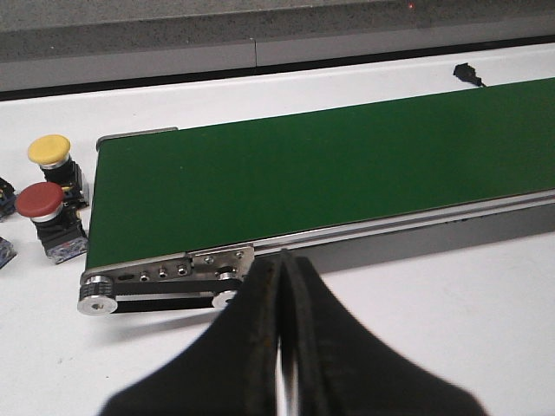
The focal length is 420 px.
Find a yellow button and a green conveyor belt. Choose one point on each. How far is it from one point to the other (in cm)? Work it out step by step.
Yellow button: pixel (48, 149), depth ≈ 40.5 cm
Green conveyor belt: pixel (199, 188), depth ≈ 37.9 cm
Difference across the image ≈ 15.1 cm
Depth difference = 40.5 - 37.9 = 2.6 cm
Distance = sqrt(difference across the image^2 + depth difference^2) = sqrt(15.1^2 + 2.6^2) = 15.3 cm
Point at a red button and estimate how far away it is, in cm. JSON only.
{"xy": [41, 198], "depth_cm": 36.3}
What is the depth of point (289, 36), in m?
0.587
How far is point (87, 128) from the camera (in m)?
0.540
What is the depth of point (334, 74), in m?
0.619
